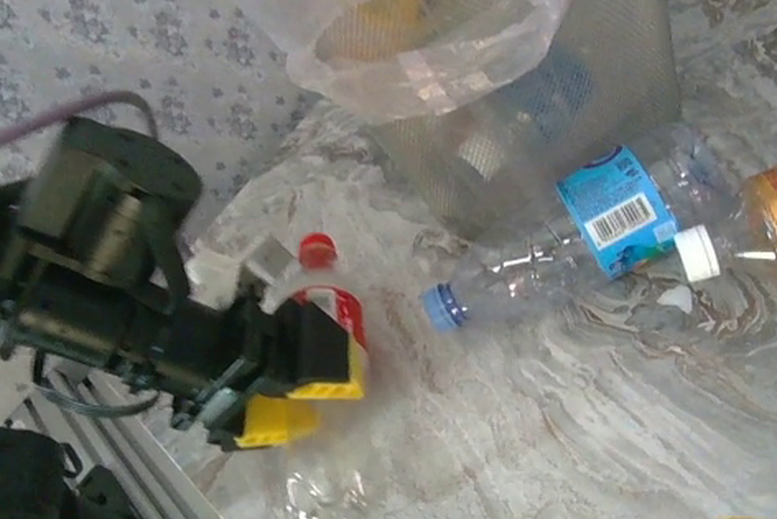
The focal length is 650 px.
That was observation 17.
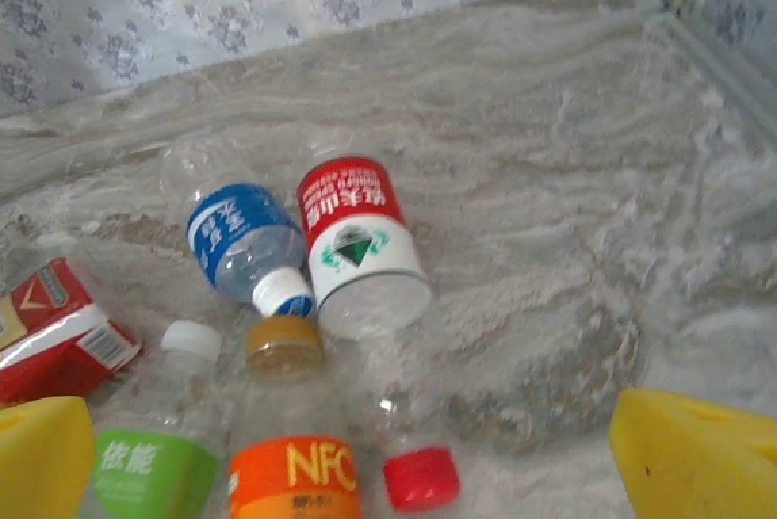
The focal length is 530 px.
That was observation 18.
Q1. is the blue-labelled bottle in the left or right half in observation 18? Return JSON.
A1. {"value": "left"}

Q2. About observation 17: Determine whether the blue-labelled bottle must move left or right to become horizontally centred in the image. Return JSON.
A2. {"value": "left"}

